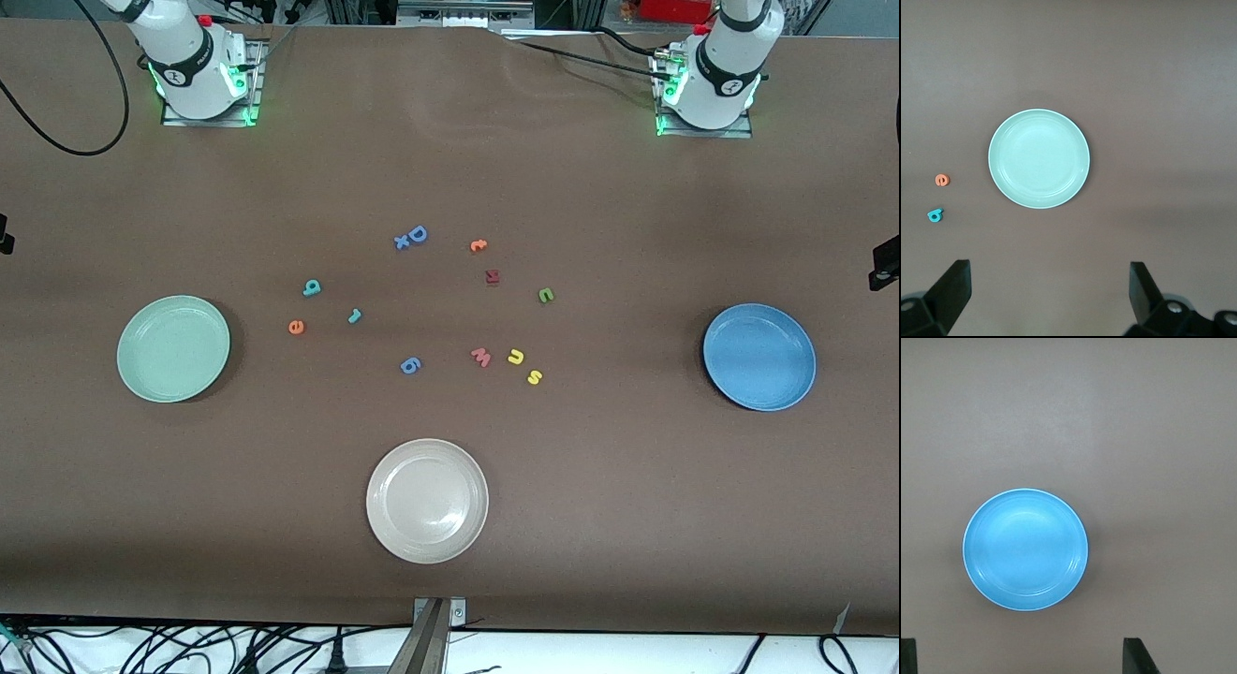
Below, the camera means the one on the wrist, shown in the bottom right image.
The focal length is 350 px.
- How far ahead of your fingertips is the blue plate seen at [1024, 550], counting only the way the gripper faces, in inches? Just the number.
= 16.1
